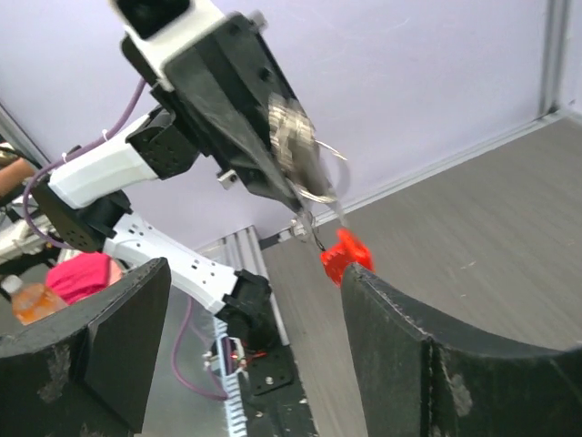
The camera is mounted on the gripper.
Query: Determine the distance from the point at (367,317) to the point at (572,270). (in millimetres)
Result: 637 millimetres
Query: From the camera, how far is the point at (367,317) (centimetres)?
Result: 11 centimetres
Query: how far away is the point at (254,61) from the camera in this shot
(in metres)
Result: 0.23 metres
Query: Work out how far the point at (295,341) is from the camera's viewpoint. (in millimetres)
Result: 667 millimetres
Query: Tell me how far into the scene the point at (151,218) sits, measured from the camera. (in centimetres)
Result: 85 centimetres
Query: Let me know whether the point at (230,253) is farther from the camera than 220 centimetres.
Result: No
